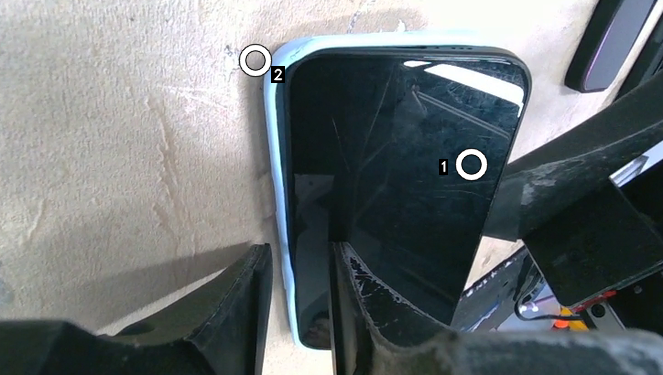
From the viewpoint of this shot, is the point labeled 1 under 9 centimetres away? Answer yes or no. No
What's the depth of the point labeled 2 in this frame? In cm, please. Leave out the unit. 11.4
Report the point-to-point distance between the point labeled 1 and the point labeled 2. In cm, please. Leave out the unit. 8.2
